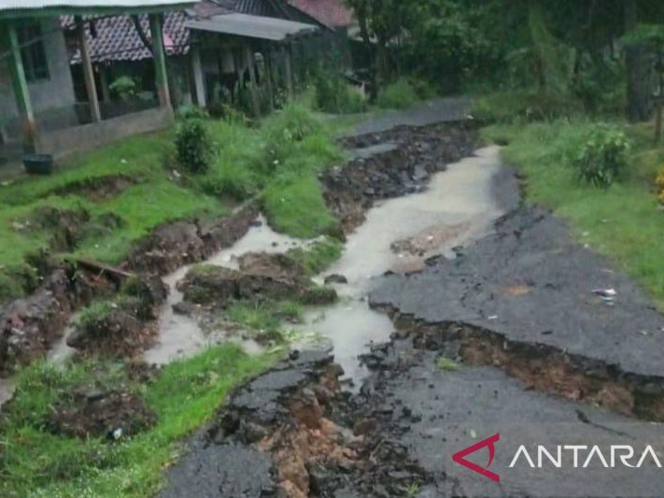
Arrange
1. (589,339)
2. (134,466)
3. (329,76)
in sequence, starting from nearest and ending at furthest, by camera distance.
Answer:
(134,466)
(589,339)
(329,76)

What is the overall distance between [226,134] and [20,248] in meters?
6.82

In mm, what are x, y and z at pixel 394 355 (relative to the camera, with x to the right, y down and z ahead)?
(689, 1173, 8899)

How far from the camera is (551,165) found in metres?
15.6

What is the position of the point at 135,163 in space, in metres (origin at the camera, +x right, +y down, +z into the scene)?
(-3.53, -1.55, 14.44)

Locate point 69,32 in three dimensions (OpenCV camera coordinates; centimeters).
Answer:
(-565, -467, 1725)

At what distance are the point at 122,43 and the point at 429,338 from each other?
14365mm

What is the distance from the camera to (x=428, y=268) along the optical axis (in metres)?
11.6

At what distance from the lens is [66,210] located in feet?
39.3

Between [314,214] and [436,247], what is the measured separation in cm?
231

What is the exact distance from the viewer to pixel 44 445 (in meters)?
6.99

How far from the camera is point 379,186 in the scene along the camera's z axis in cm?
1671

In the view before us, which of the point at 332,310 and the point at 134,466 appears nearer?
the point at 134,466

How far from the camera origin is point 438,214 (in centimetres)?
1478

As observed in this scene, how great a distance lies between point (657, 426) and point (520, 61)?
16193mm

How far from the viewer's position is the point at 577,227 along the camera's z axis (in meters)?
11.6

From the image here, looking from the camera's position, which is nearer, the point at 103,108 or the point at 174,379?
the point at 174,379

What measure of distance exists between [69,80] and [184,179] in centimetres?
433

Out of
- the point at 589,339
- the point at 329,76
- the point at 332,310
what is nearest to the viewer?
the point at 589,339

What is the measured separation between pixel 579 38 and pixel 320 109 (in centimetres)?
696

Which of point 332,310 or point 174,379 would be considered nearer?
point 174,379

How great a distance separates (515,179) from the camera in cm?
1598

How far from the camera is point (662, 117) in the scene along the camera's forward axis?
16609 mm
